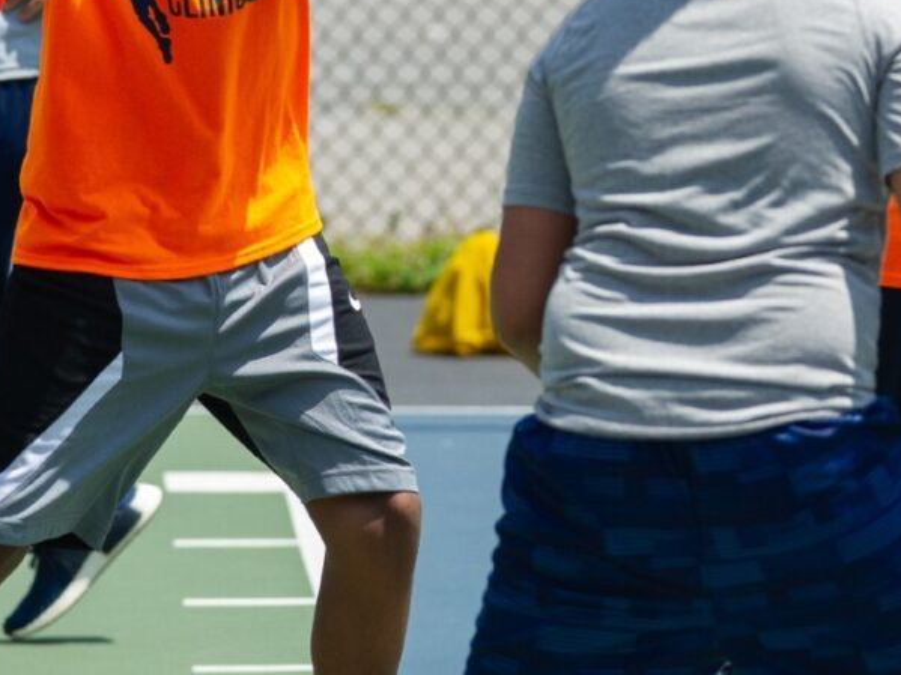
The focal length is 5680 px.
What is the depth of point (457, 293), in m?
15.81
